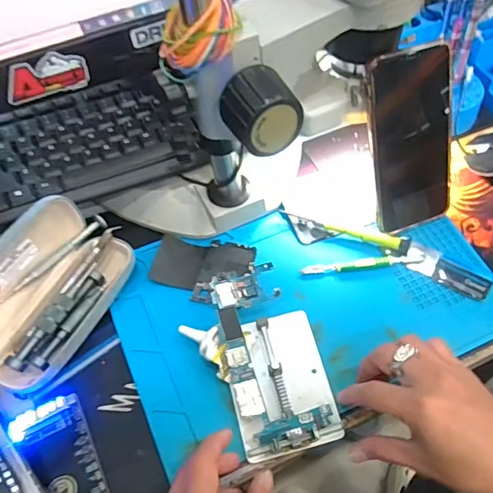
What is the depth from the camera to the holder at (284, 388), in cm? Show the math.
Opposite edges: (257, 319), (298, 453)
Physical size parallel to the image plane ≈ 11.7 cm
Size in pixels = √((298 − 257)² + (453 − 319)²) = 140 px
Focal length ≈ 470 px
Distance from the camera = focal length × physical size ÷ size in pixels = 470 × 11.7 ÷ 140 = 39.3 cm
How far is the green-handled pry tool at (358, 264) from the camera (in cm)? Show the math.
Opposite edges: (299, 272), (405, 259)
Physical size parallel to the image plane ≈ 10.2 cm
Size in pixels = √((405 − 299)² + (272 − 259)²) = 107 px
Distance from the camera = focal length × physical size ÷ size in pixels = 470 × 10.2 ÷ 107 = 44.8 cm
